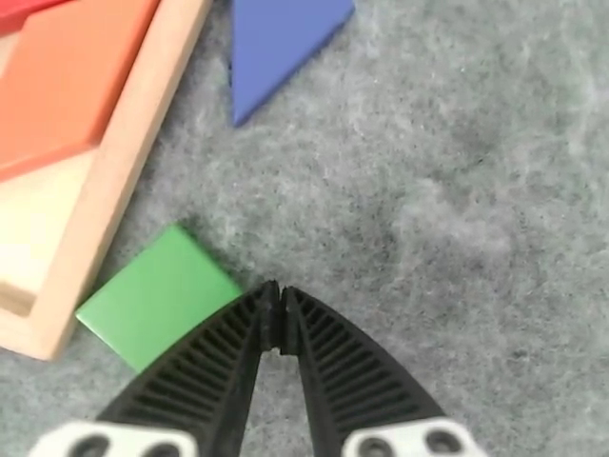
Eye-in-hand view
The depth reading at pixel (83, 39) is 0.112 metres.
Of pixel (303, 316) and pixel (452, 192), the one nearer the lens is pixel (303, 316).
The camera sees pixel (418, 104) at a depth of 0.132 metres.
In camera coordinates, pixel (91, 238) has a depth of 0.117 metres.
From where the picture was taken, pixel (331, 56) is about 0.129 metres away.
